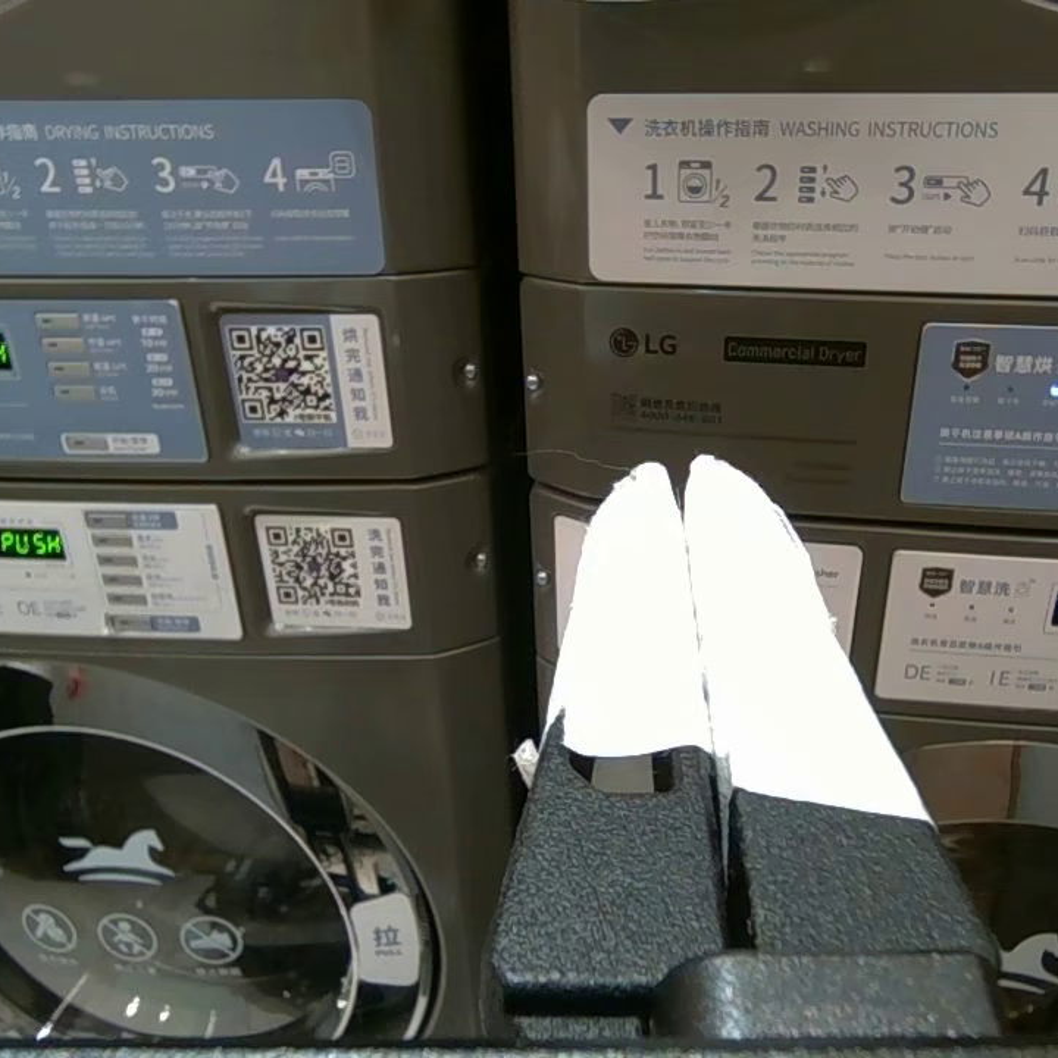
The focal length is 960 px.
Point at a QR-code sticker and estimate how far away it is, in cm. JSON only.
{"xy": [334, 556], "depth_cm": 65.3}
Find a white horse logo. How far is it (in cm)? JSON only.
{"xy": [105, 864], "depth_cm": 80.5}
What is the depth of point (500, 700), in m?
0.727
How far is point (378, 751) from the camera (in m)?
0.724
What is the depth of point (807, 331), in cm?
51.9
